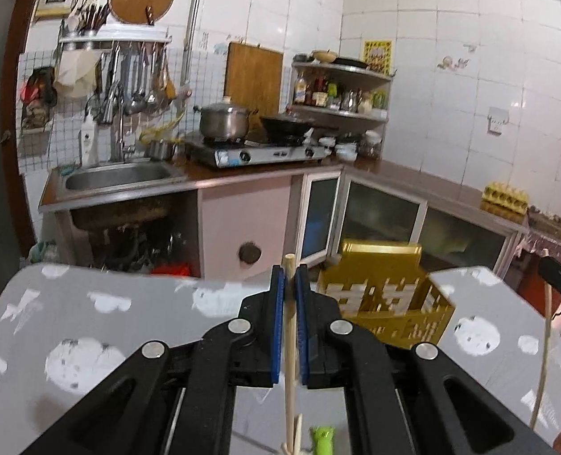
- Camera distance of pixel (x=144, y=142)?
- I'd say 125.3 cm.
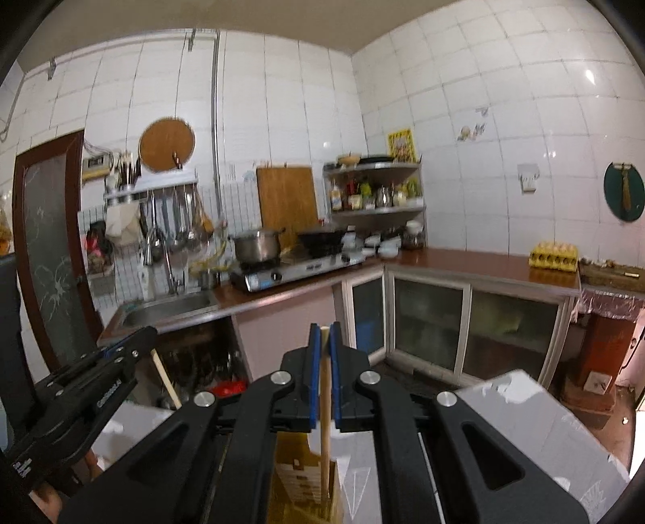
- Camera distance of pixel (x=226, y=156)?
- I'd say 140.4 cm.
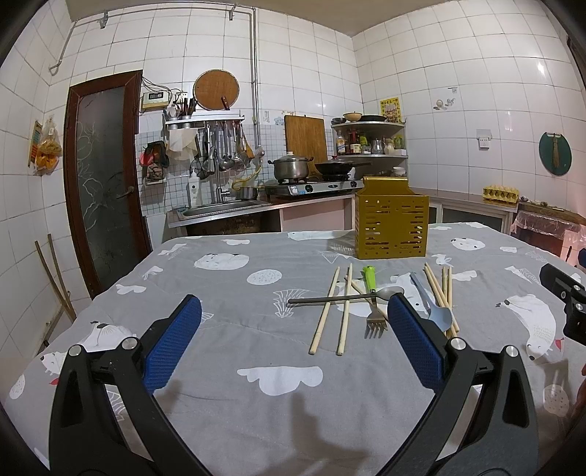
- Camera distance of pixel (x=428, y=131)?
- I'd say 168.7 cm.
